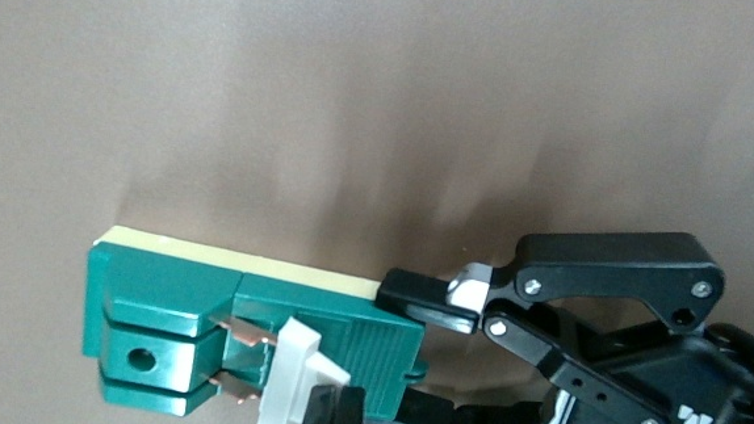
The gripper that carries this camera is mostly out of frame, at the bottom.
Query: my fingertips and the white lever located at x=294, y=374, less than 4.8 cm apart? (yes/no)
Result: yes
